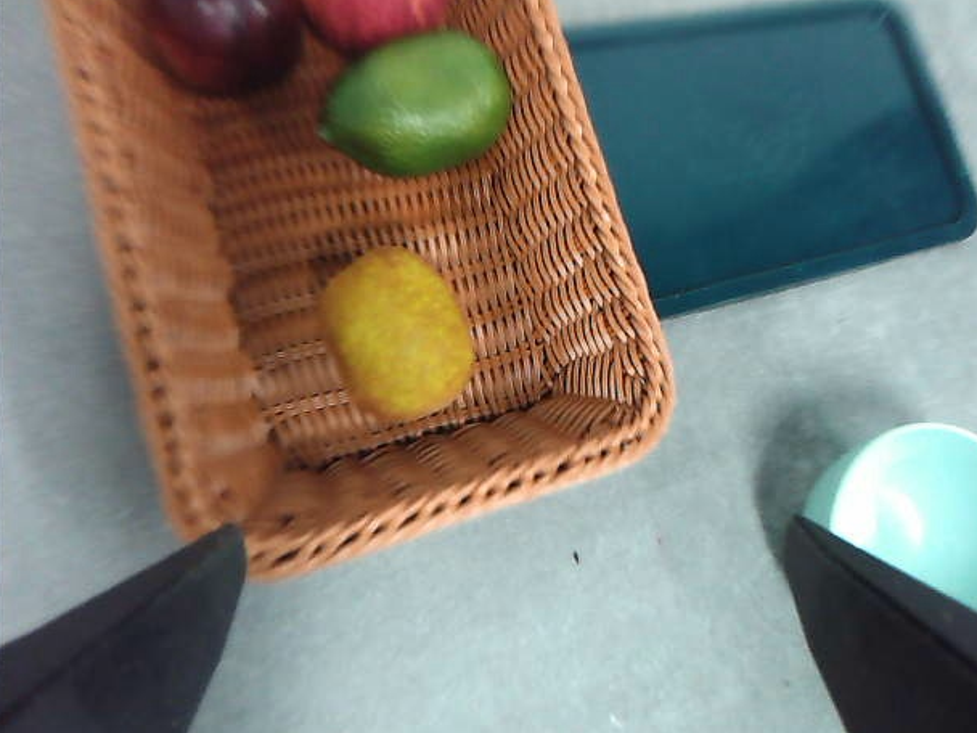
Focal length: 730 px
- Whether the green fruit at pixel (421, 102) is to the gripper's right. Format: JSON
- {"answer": false}
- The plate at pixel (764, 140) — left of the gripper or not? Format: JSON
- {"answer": false}
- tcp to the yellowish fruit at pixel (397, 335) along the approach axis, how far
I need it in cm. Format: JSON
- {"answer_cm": 16.1}
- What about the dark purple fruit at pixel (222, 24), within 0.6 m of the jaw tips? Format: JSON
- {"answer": true}
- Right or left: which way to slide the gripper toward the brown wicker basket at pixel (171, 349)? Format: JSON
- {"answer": "left"}
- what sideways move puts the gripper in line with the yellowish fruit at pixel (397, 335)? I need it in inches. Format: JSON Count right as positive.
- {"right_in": -1.9}
